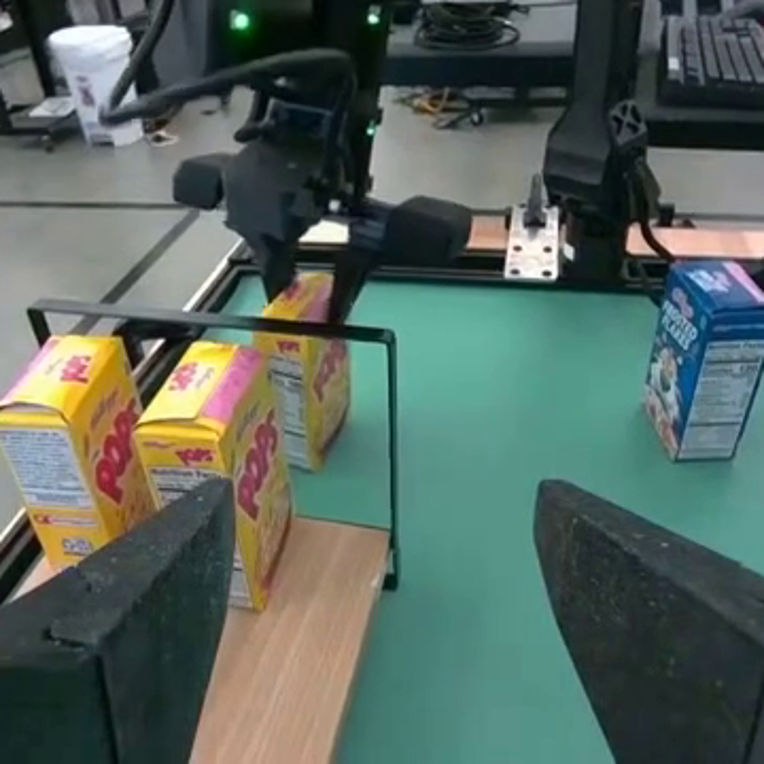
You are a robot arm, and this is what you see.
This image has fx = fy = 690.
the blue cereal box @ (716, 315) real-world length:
0.135 m
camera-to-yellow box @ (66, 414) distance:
0.308 m
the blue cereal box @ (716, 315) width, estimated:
0.075 m
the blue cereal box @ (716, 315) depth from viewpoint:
0.416 m
